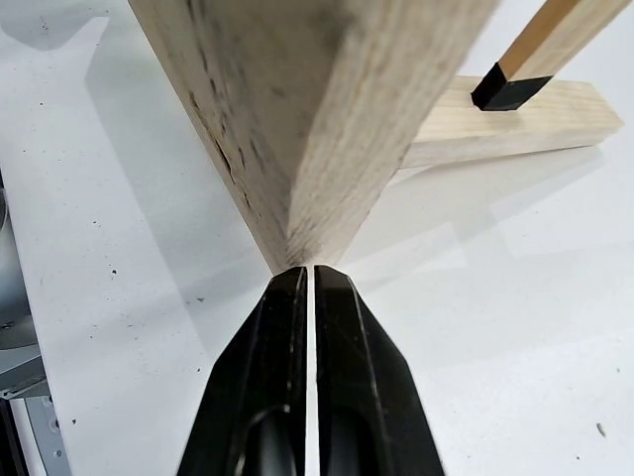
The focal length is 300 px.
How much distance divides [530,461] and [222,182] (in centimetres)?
19.2

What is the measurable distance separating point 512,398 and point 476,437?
25 millimetres

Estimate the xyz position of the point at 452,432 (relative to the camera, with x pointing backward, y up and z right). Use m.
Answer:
(-0.129, -0.075, 0.060)

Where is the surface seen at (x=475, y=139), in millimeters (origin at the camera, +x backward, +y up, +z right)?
(-139, 55, 75)

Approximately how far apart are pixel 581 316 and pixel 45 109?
30.8 cm

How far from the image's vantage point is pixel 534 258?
162 mm

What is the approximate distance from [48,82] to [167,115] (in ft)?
0.24

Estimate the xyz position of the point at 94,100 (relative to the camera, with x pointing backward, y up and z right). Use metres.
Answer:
(-0.170, 0.089, -0.124)

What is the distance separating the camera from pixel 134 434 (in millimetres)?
118

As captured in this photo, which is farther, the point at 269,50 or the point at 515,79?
the point at 515,79

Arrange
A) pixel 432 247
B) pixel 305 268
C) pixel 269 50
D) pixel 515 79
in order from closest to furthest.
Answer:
pixel 269 50 < pixel 305 268 < pixel 515 79 < pixel 432 247

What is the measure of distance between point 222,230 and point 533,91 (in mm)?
159

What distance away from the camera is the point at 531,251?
16.3 centimetres

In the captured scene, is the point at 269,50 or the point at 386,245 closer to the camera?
the point at 269,50

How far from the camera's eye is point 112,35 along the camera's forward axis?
0.19m

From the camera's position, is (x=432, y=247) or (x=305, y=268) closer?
(x=305, y=268)

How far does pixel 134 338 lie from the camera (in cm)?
13.0

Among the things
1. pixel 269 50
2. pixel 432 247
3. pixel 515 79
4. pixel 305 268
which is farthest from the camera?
pixel 432 247

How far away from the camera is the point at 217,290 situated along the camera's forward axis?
0.14 metres

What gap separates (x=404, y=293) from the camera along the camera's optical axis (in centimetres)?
14.9

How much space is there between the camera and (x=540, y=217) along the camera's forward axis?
17.1 cm

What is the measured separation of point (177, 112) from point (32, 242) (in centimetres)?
9.8

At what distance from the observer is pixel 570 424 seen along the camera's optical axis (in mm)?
134
